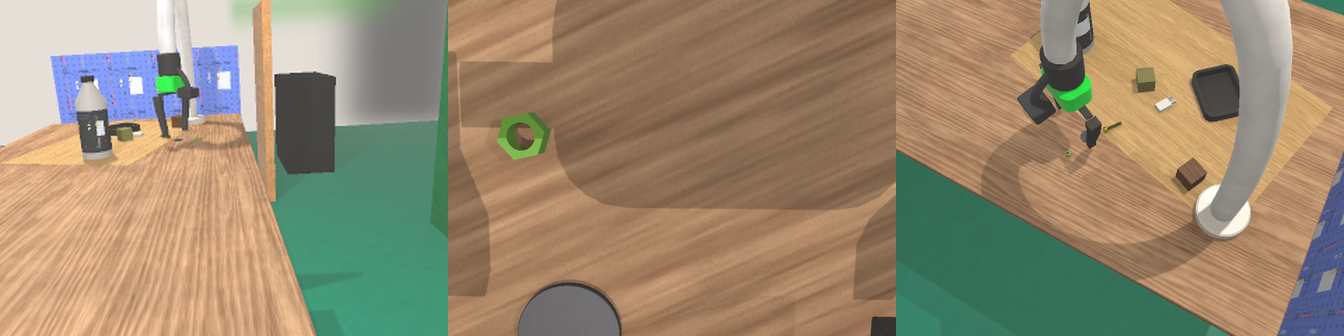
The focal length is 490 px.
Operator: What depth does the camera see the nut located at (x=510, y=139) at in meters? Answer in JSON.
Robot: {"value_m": 0.113}
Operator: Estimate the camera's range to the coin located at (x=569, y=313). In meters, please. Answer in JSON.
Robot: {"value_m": 0.120}
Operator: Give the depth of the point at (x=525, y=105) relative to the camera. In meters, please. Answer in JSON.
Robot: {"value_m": 0.115}
